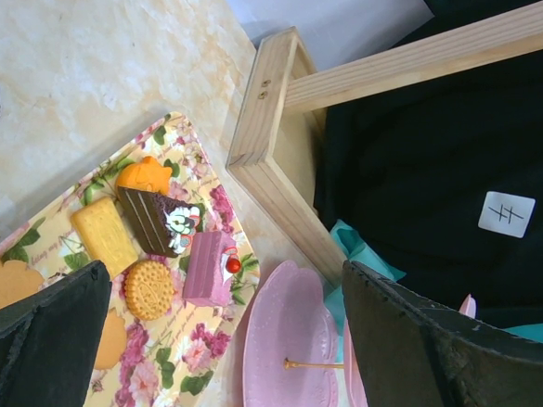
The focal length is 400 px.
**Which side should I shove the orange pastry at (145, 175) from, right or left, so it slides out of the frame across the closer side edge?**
right

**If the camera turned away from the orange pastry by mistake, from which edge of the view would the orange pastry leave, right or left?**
left

